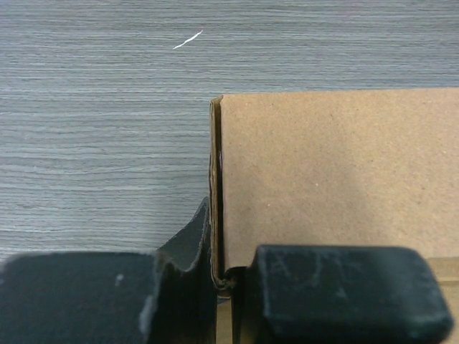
Operator: The gripper needs to line up with the small cardboard box at x=346, y=168; what side-to-side move does that take? No need to be exact. Don't use digits.
Robot: right four centimetres
Operator: Find the distance between the small cardboard box at x=346, y=168 and the camera. No need to be exact. Don't use digits.
Robot: eight centimetres
